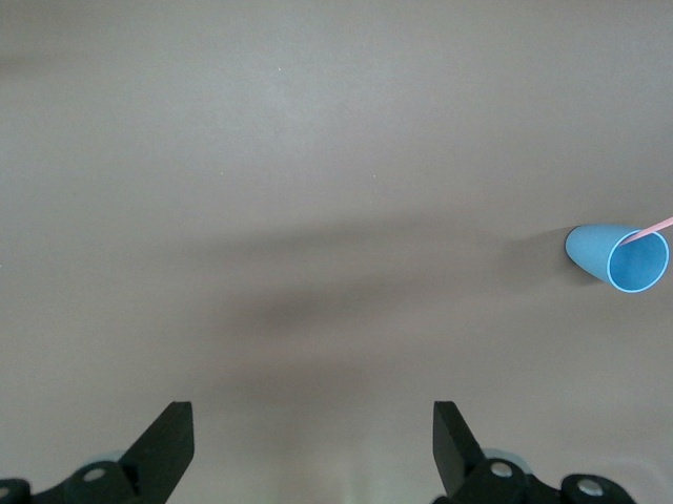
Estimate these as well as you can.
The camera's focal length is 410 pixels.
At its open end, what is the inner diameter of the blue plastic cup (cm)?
6.7 cm
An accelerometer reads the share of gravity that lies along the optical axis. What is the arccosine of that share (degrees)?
16°
